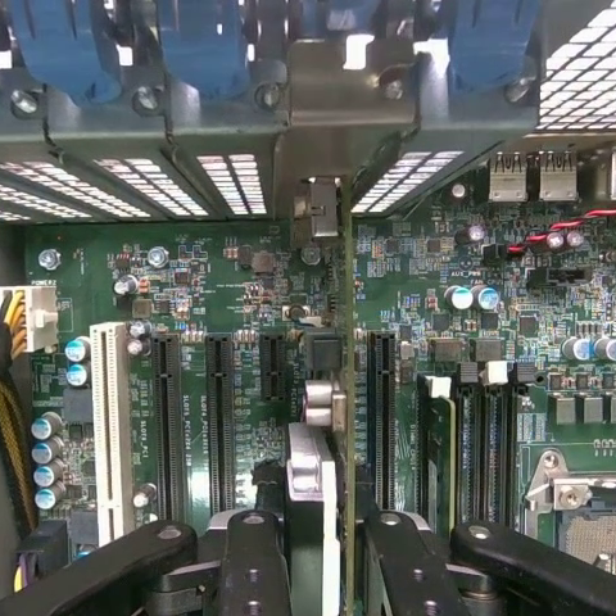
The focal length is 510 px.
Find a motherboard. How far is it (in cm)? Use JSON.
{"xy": [221, 275], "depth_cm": 19.5}
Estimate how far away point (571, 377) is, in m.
0.195
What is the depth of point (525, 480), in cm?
19.8
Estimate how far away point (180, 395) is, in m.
0.196
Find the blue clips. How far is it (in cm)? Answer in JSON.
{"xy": [199, 45], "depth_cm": 7.1}
